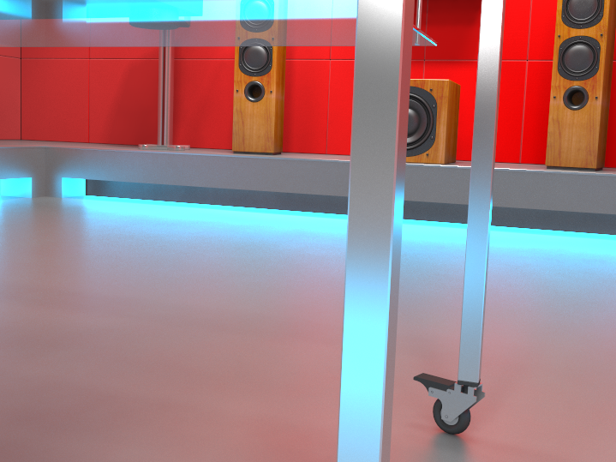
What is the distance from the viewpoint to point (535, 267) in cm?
222

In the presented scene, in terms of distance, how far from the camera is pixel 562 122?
318 cm

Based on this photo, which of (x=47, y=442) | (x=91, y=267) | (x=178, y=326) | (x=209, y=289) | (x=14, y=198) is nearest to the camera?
(x=47, y=442)

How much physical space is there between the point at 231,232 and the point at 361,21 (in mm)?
2341

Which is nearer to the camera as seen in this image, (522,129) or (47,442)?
(47,442)

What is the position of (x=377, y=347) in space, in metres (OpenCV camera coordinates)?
(0.04, 0.06, 0.40)

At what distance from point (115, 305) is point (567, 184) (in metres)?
2.00

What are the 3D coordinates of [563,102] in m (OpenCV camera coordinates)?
(1.06, -0.53, 3.17)

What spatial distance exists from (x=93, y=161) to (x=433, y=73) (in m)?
1.74

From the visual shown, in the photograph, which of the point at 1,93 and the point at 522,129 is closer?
the point at 522,129

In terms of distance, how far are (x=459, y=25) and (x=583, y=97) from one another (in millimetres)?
875

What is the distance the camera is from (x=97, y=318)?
144 centimetres

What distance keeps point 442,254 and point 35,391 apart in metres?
1.59

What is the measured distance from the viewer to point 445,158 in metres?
3.29

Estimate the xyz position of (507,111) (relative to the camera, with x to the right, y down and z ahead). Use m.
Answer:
(0.98, -0.59, 3.74)

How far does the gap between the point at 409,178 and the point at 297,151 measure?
1.11m

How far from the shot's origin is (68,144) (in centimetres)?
414

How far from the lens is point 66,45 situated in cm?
106

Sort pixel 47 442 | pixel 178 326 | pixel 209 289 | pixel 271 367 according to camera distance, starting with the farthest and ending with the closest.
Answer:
pixel 209 289 > pixel 178 326 > pixel 271 367 > pixel 47 442

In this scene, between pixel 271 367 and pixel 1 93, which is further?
pixel 1 93

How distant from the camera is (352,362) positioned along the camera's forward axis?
16.2 inches

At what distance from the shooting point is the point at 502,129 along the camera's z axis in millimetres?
3762

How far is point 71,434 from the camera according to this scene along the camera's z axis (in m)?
0.90
